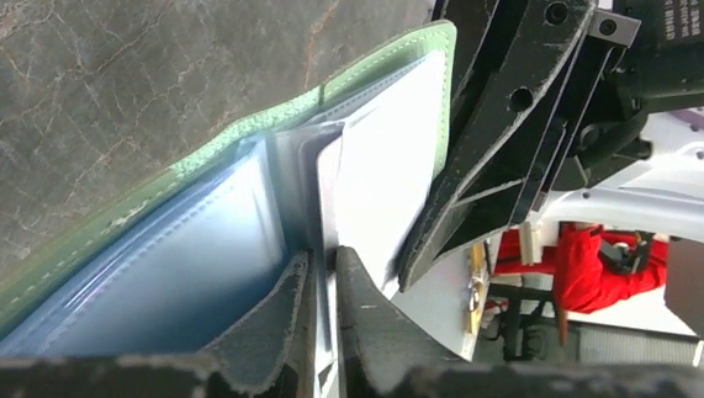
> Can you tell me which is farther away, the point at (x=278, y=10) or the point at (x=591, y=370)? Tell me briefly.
The point at (x=278, y=10), it's more distant.
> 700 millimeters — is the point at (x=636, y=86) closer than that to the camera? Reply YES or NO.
YES
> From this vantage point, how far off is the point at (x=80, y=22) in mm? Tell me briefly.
It's about 228 millimeters away.
